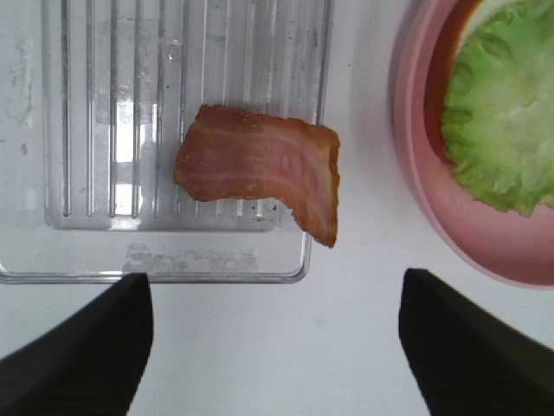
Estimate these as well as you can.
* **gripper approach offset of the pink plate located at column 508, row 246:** 0.128 m
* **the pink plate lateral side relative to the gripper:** Right
